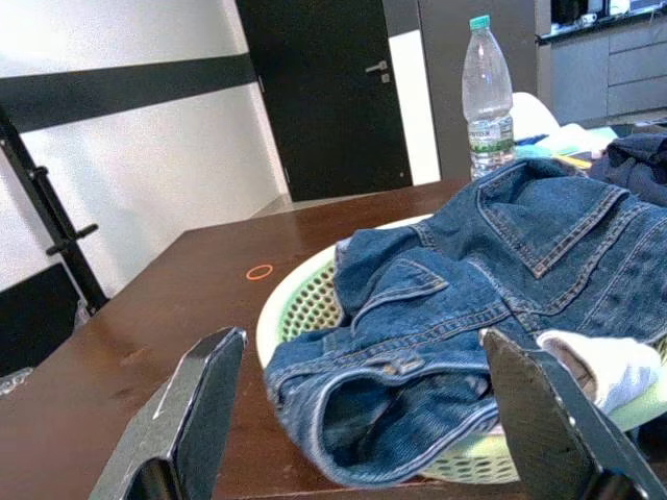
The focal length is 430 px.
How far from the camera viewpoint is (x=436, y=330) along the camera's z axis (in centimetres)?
29.1

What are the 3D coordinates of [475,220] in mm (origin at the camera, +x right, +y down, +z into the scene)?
(127, -24, 401)

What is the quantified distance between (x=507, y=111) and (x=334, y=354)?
2.089 feet

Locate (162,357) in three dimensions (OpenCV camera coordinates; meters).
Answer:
(-0.221, 0.139, 0.530)

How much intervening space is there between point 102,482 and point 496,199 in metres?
0.397

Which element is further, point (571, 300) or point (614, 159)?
point (614, 159)

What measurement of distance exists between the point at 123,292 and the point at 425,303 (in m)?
0.637

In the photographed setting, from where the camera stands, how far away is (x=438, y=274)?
0.338m

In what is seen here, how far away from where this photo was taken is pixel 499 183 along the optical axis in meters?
0.411

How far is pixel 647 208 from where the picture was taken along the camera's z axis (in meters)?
0.308

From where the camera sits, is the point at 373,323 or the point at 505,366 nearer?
the point at 505,366

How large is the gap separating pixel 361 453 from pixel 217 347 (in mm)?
114

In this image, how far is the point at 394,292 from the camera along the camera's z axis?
312 mm

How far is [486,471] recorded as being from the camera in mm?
238

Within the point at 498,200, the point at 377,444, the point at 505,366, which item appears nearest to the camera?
the point at 505,366

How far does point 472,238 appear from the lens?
397 millimetres

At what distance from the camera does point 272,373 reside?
0.818ft

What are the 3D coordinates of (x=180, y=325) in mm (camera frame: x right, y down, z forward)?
(-222, 111, 597)

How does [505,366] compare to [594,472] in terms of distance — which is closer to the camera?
[594,472]

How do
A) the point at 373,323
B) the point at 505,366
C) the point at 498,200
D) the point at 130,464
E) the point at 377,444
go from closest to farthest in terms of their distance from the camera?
the point at 130,464 → the point at 505,366 → the point at 377,444 → the point at 373,323 → the point at 498,200

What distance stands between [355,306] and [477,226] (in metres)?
0.136

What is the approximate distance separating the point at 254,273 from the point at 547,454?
64.6 cm

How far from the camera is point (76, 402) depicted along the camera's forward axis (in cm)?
48.6
